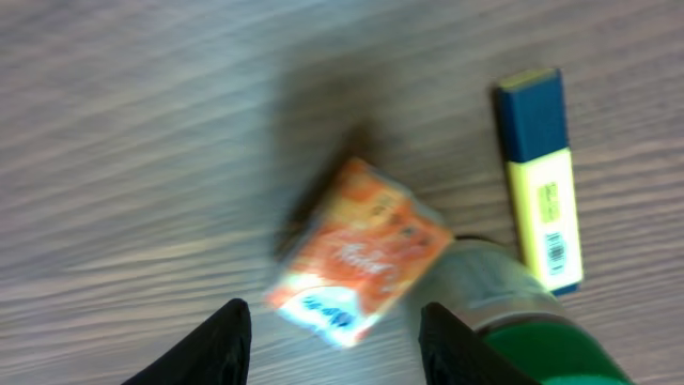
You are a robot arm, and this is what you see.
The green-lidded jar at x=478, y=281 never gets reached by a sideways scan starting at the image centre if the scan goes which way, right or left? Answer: Left
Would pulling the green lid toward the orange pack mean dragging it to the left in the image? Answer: Yes
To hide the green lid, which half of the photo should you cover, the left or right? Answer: Right
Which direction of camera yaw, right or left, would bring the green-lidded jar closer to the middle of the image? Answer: Right
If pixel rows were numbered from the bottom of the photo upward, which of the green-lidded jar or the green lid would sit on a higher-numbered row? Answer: The green-lidded jar
